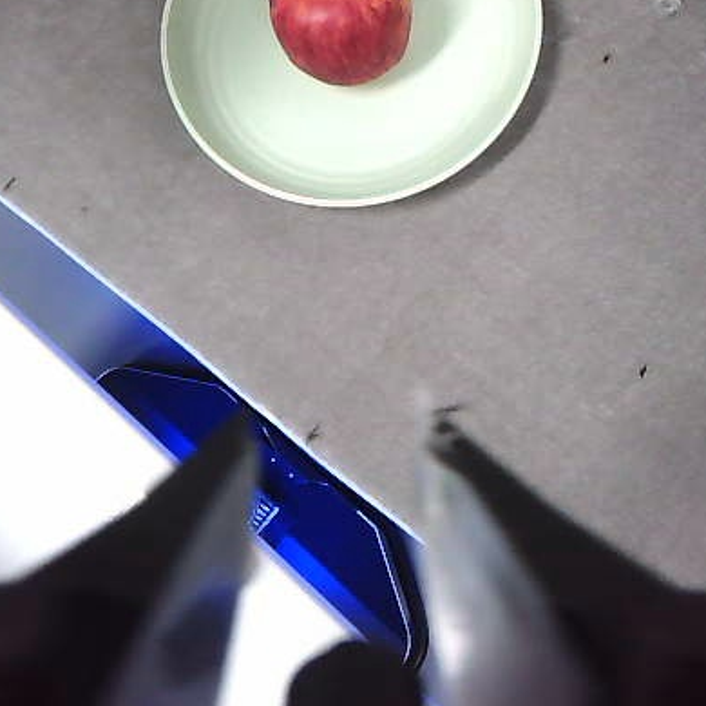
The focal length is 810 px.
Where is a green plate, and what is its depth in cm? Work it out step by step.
Pixel: (310, 142)
Edges: (162, 32), (540, 32)
Span in the image = 540 - 162 = 378 px
Actual span ≈ 19.8 cm
Depth = focal length * actual span / span in the image = 810 * 19.8 / 378 = 42.4 cm
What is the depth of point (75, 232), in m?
0.440
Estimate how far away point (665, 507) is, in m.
0.378
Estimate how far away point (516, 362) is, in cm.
40.1
